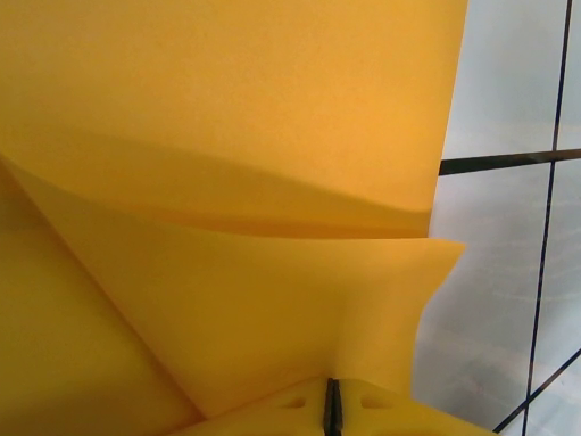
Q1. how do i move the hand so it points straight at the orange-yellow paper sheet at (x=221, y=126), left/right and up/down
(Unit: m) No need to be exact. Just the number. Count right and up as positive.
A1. -0.02, 0.06

